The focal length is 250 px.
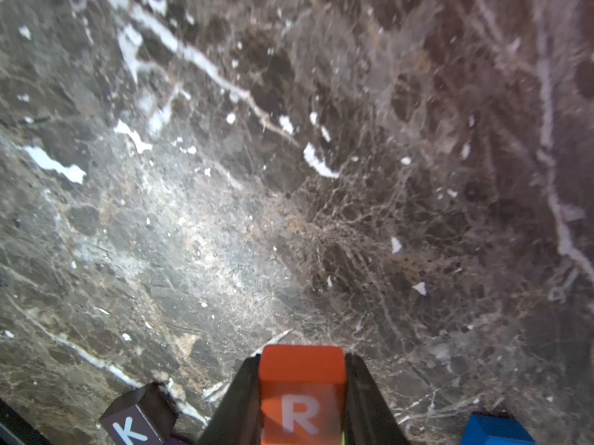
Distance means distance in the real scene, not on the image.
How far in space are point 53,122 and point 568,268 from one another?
0.909ft

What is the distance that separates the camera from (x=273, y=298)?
0.141 metres

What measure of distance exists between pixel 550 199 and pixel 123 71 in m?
0.219

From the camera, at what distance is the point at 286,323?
5.65 inches

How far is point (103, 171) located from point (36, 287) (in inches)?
3.07

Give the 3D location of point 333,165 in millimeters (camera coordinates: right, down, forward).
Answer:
(18, -27, 127)

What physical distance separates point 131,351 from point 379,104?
189 millimetres

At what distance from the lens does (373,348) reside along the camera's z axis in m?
0.146

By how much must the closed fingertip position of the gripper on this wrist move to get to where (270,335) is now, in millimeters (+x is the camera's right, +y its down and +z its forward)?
(-17, 9, 51)

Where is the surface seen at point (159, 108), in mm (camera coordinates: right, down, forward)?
(-67, -52, 123)

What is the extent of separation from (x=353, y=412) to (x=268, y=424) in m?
0.028

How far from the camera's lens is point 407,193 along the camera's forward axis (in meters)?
0.128

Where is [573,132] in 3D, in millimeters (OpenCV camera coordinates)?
(134, -41, 121)

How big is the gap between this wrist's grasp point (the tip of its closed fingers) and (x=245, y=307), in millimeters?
57

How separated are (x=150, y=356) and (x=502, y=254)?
8.21 inches

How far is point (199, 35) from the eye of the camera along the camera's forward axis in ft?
0.383

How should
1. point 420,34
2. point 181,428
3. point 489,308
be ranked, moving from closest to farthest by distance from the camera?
point 420,34 → point 489,308 → point 181,428

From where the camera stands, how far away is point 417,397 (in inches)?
5.96

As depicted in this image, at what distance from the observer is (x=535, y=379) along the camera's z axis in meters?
0.147

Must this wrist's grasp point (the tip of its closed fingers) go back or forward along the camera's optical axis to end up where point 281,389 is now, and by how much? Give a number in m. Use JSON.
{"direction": "back", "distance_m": 0.019}

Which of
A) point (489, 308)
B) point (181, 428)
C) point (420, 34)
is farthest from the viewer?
point (181, 428)

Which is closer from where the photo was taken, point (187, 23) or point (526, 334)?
point (187, 23)

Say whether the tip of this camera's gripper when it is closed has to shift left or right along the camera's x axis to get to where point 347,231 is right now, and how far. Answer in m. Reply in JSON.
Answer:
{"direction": "right", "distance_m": 0.026}

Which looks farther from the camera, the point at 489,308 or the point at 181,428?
the point at 181,428

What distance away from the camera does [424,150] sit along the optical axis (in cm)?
12.4

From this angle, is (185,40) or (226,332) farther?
(226,332)

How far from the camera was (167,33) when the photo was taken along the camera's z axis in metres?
0.117
